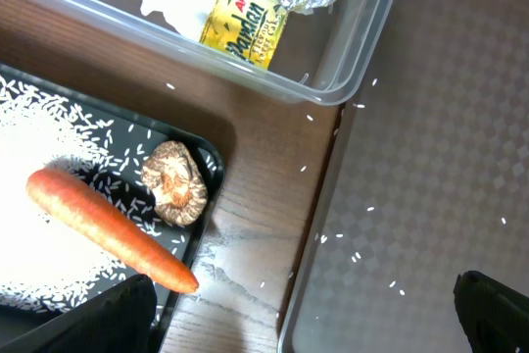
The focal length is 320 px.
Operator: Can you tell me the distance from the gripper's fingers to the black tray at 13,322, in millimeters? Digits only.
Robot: 272
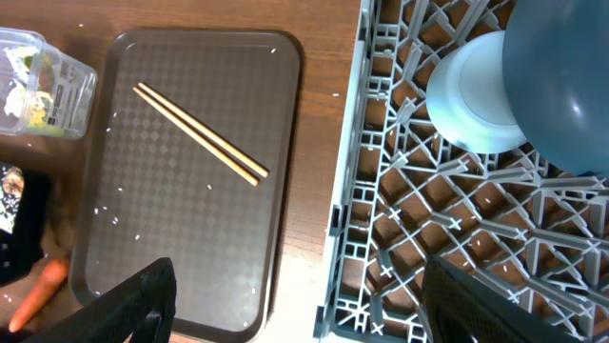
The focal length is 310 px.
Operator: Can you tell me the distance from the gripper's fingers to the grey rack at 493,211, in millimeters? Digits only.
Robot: 329
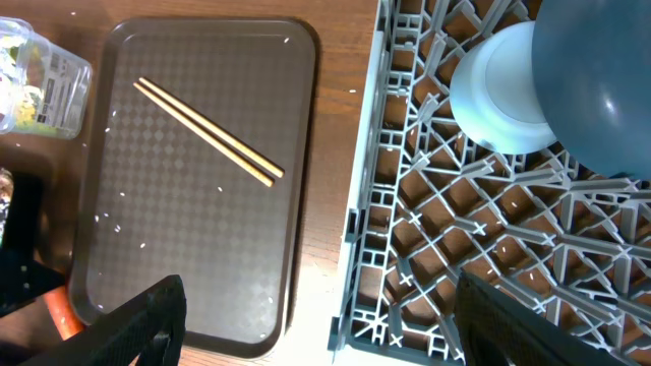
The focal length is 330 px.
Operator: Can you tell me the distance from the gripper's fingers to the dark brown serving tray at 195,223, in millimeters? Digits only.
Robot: 361
